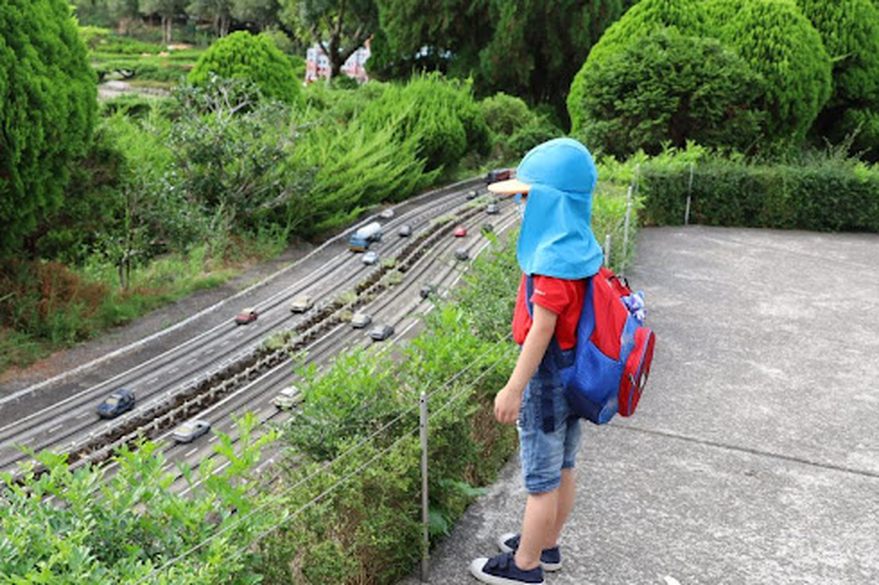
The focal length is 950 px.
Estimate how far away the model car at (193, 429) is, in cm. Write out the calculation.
Endpoints: (173, 441), (208, 420)
Physical span: about 38.2 cm
Span in pixels = sqrt((208 - 173)^2 + (441 - 420)^2) = 41 px
Depth = focal length * physical span / span in pixels = 950 * 38.2 / 41 = 885.1 cm
